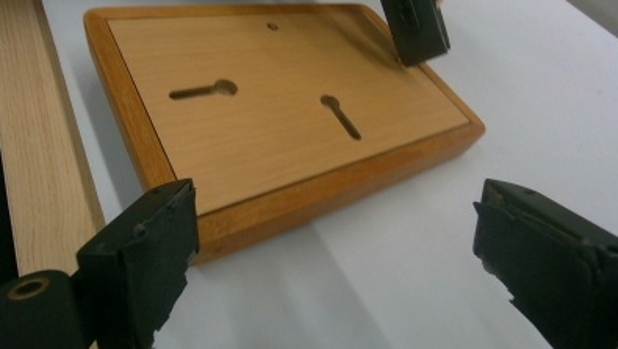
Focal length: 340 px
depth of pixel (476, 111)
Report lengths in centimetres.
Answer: Approx. 22.8cm
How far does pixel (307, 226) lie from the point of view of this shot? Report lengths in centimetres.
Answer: Approx. 15.0cm
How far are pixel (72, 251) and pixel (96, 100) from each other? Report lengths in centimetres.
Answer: Approx. 6.9cm
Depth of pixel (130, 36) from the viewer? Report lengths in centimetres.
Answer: Approx. 15.2cm
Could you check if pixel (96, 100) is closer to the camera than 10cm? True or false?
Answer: False
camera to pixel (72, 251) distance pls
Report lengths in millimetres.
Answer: Approx. 134mm
